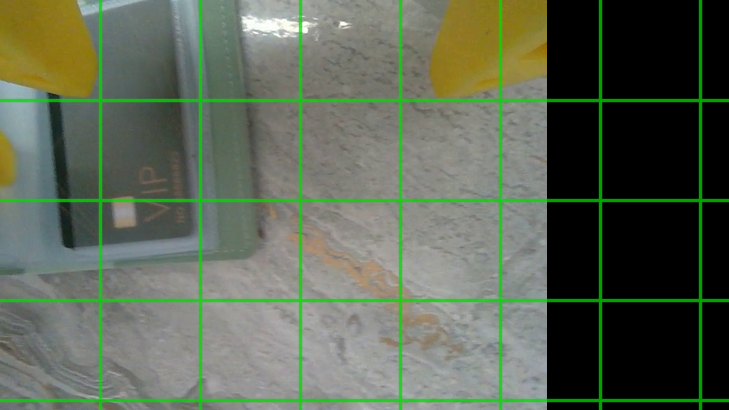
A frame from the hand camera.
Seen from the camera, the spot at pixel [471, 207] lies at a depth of 11.3 cm.
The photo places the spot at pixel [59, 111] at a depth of 12.6 cm.
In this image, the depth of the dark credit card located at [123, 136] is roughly 12.1 cm.
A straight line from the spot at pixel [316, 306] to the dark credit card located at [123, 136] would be 9.3 cm long.
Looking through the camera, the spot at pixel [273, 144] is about 12.3 cm away.
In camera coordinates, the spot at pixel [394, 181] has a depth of 11.7 cm.
